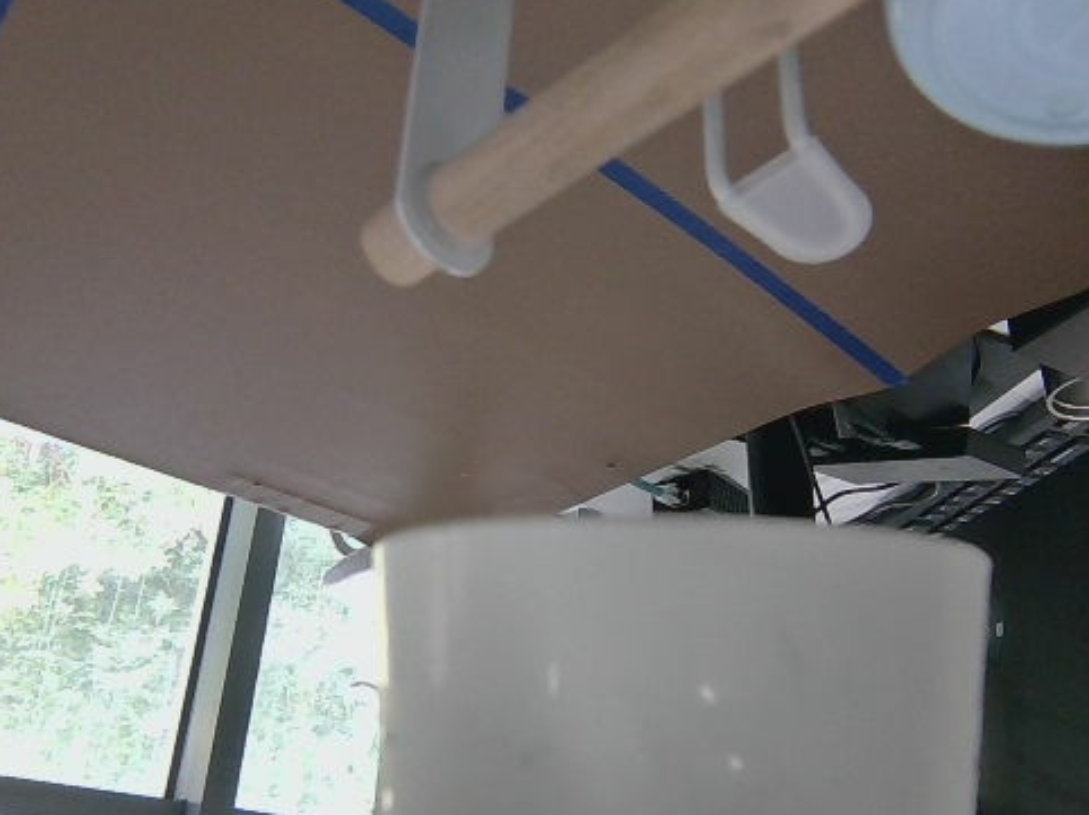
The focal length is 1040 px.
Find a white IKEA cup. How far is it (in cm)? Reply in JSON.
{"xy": [678, 766], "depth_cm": 8.9}
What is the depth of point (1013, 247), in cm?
42.8
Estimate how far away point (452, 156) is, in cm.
16.4
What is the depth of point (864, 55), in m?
0.35
